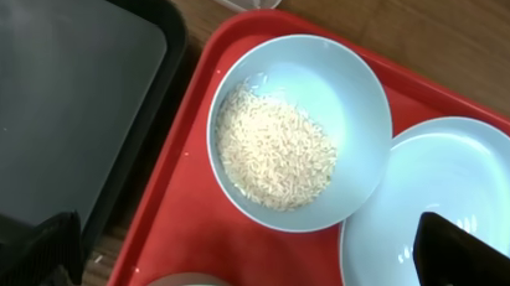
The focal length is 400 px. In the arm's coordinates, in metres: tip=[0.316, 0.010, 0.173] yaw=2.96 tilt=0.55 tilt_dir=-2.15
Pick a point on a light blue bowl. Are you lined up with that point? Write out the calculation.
Light blue bowl: pixel (350, 103)
Spot straight below the gripper: (187, 154)
Error right in the picture ~ 0.111 m
Error up in the picture ~ 0.036 m
Picture right, in the arm's axes = (cos(yaw), sin(yaw)) = (cos(2.96), sin(2.96)) = (-0.984, 0.181)
Picture up, in the arm's axes = (-sin(yaw), cos(yaw)) = (-0.181, -0.984)
Move = error right * picture right + error up * picture up = 0.111 * (-0.984, 0.181) + 0.036 * (-0.181, -0.984) = (-0.116, -0.015) m
New position = tip + move = (0.316, 0.010) + (-0.116, -0.015) = (0.200, -0.005) m
Distance to move = sqrt((-0.116)**2 + (-0.015)**2) = 0.117 m
Lined up (within 0.02 m)? 0.117 >= 0.02, so no
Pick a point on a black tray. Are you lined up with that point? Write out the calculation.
Black tray: pixel (2, 53)
Spot straight below the gripper: (187, 154)
Error right in the picture ~ -0.113 m
Error up in the picture ~ 0.064 m
Picture right, in the arm's axes = (cos(yaw), sin(yaw)) = (cos(2.96), sin(2.96)) = (-0.984, 0.181)
Picture up, in the arm's axes = (-sin(yaw), cos(yaw)) = (-0.181, -0.984)
Move = error right * picture right + error up * picture up = -0.113 * (-0.984, 0.181) + 0.064 * (-0.181, -0.984) = (0.100, -0.083) m
New position = tip + move = (0.316, 0.010) + (0.100, -0.083) = (0.416, -0.073) m
Distance to move = sqrt(0.100**2 + (-0.083)**2) = 0.130 m
Lined up (within 0.02 m)? 0.130 >= 0.02, so no
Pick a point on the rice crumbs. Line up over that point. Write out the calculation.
Rice crumbs: pixel (276, 151)
Spot straight below the gripper: (187, 154)
Error right in the picture ~ 0.061 m
Error up in the picture ~ 0.002 m
Picture right, in the arm's axes = (cos(yaw), sin(yaw)) = (cos(2.96), sin(2.96)) = (-0.984, 0.181)
Picture up, in the arm's axes = (-sin(yaw), cos(yaw)) = (-0.181, -0.984)
Move = error right * picture right + error up * picture up = 0.061 * (-0.984, 0.181) + 0.002 * (-0.181, -0.984) = (-0.060, 0.009) m
New position = tip + move = (0.316, 0.010) + (-0.060, 0.009) = (0.256, 0.019) m
Distance to move = sqrt((-0.060)**2 + 0.009**2) = 0.061 m
Lined up to begin with (within 0.02 m)? 0.061 >= 0.02, so no
